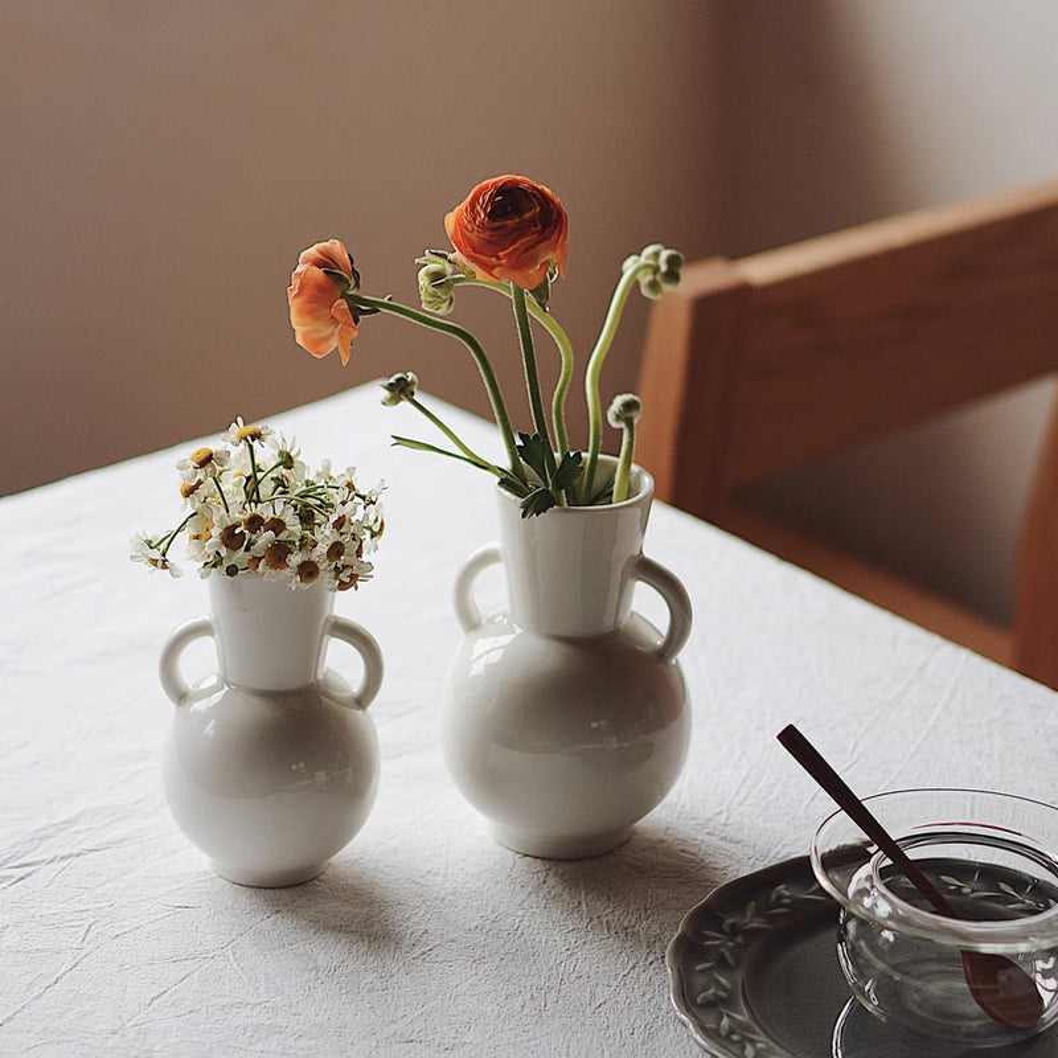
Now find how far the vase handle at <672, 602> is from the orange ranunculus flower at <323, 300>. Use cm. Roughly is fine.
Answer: approximately 20 cm
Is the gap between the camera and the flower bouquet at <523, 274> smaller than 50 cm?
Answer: no
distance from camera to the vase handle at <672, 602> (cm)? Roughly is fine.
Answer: approximately 92 cm
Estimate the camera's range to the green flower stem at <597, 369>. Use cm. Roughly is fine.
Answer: approximately 89 cm
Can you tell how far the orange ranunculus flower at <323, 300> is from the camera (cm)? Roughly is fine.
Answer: approximately 85 cm
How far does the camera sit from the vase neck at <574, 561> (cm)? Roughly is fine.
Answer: approximately 90 cm
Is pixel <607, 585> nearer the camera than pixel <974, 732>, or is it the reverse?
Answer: pixel <607, 585>
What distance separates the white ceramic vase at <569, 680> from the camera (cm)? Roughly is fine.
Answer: approximately 91 cm
